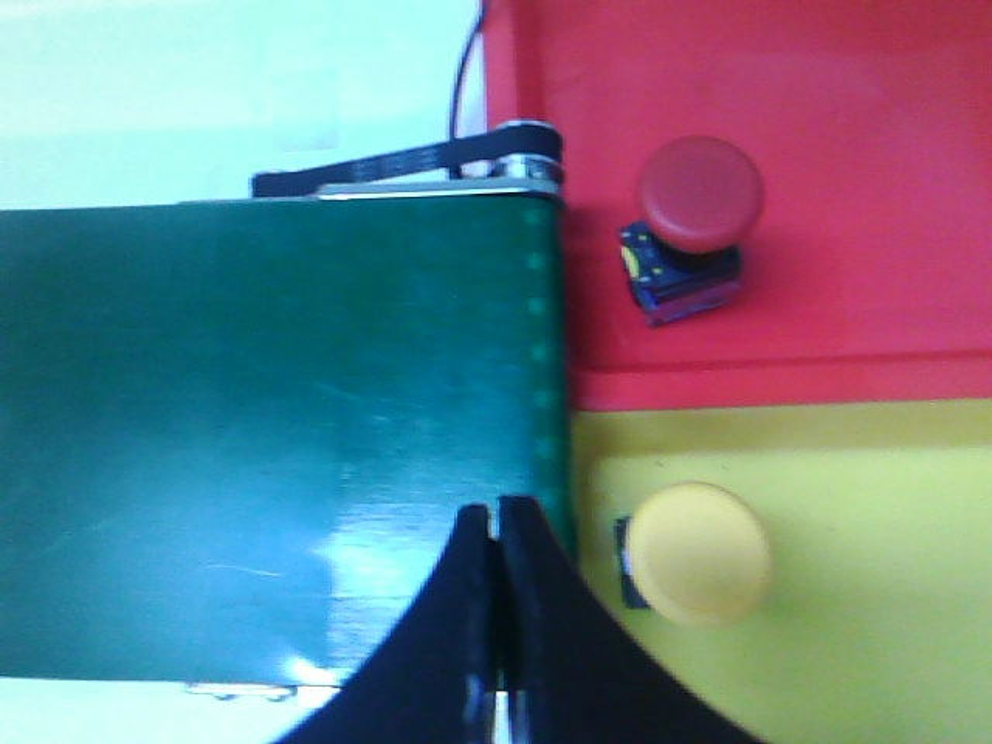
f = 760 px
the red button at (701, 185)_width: 3.6 cm.
